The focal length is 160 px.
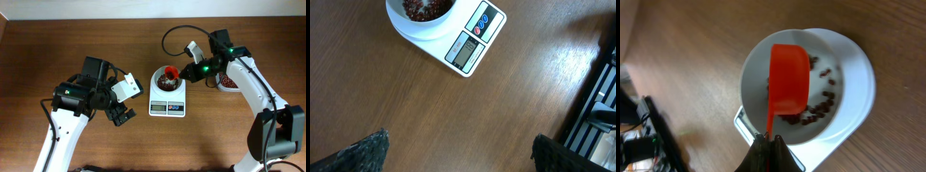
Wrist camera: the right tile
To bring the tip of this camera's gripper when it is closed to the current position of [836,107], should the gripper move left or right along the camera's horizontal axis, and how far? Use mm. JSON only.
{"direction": "right", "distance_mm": 62}

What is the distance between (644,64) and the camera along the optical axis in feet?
1.961

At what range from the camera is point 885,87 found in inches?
7.22

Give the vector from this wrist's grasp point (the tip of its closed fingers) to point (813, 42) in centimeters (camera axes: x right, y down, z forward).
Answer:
(4.4, -7.9, 6.6)

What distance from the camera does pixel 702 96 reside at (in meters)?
0.379

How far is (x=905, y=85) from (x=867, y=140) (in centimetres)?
7.7

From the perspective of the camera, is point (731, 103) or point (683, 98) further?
point (683, 98)

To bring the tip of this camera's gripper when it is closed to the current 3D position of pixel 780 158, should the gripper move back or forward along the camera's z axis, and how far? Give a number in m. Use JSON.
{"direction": "back", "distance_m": 0.031}

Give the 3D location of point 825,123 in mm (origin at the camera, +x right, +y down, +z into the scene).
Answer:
(53, 38, 152)

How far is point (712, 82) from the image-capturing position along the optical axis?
36.2 cm

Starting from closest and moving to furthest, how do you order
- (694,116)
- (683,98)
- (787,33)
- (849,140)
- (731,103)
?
(787,33) → (849,140) → (731,103) → (694,116) → (683,98)

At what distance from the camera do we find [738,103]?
0.311m

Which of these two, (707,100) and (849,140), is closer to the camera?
(849,140)

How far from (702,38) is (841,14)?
13.05 inches

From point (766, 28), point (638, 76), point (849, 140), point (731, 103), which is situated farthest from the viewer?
point (638, 76)

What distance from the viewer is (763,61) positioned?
0.651ft

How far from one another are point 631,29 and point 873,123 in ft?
3.165

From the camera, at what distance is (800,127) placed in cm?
18.8

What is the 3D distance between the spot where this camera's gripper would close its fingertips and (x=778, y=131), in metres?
0.090

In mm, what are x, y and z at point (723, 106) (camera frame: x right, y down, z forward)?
(-103, 45, 334)

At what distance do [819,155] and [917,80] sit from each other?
0.140m

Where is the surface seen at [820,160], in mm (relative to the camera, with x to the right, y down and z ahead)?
(62, 96, 198)

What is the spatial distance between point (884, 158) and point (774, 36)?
190 mm

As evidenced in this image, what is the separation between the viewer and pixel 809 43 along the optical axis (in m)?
0.168

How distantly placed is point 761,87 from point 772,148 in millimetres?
133

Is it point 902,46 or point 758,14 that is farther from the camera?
point 758,14

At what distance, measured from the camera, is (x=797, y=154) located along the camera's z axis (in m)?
0.214
